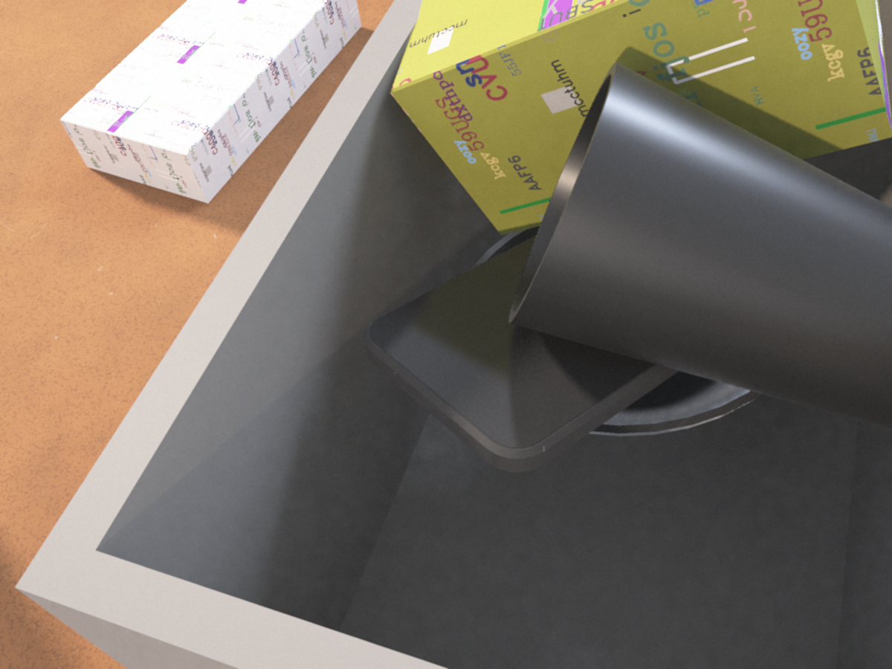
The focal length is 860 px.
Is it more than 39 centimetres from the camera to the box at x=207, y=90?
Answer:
yep
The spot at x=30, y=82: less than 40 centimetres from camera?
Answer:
nope
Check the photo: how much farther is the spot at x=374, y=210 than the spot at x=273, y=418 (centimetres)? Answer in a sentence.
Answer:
Relative to the camera, the spot at x=374, y=210 is deeper than the spot at x=273, y=418 by 3.8 centimetres.
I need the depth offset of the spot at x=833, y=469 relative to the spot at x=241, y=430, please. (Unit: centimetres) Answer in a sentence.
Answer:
The spot at x=833, y=469 sits deeper in the scene than the spot at x=241, y=430, by 12.3 centimetres.
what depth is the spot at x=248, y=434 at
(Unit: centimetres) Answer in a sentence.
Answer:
From the lens, the spot at x=248, y=434 is about 22.9 centimetres away.
